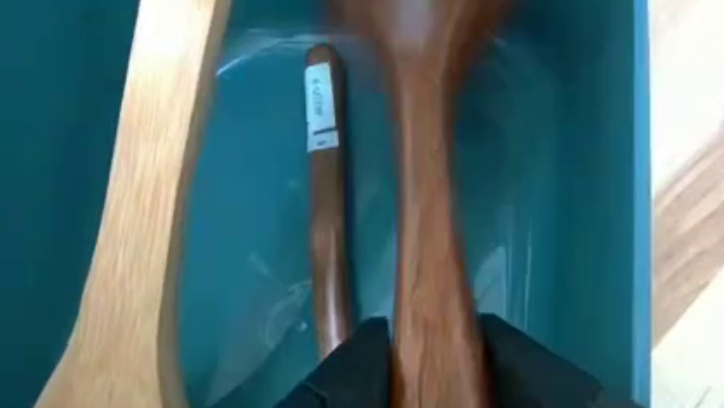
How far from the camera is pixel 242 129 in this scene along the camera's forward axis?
0.718 ft

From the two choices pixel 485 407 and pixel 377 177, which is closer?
pixel 485 407

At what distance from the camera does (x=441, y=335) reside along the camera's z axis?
8.0 centimetres

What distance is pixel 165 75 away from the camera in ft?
0.449

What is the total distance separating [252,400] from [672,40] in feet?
0.634

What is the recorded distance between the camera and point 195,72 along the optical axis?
13.5cm

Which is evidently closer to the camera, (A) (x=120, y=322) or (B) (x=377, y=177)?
(A) (x=120, y=322)

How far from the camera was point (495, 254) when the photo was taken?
0.178 m

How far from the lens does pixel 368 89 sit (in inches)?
8.34

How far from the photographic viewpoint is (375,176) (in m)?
0.197

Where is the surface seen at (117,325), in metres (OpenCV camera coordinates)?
(-0.061, 0.030, 0.140)

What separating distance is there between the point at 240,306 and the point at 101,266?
0.188ft

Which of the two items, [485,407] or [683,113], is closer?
[485,407]

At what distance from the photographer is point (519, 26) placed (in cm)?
20.0

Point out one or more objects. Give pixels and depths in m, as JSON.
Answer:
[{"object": "pale wooden spoon", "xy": [150, 171], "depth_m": 0.138}, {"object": "dark wooden spoon", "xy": [426, 188], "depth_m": 0.091}, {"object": "small label", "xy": [322, 103], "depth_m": 0.205}]

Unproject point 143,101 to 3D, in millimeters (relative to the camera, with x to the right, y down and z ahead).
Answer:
(-52, -24, 138)

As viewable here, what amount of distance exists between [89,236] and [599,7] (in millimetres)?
183

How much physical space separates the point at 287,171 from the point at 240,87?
0.141ft
